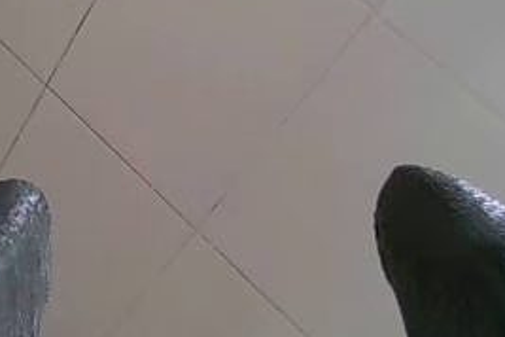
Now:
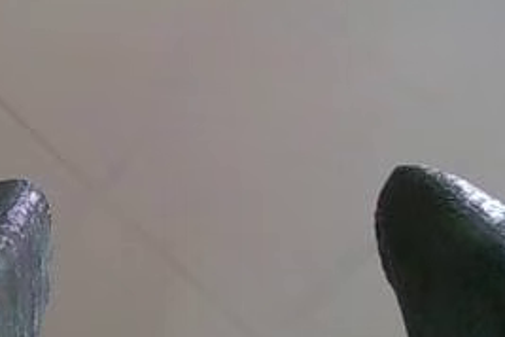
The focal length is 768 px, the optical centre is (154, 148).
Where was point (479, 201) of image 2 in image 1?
on the gripper
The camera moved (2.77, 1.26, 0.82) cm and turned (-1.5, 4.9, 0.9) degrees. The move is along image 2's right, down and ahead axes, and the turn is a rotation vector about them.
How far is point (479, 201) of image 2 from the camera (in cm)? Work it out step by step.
Same point in image 1: it moves with the camera, so can't triangulate
Depth by eye ≈ 8.3 cm
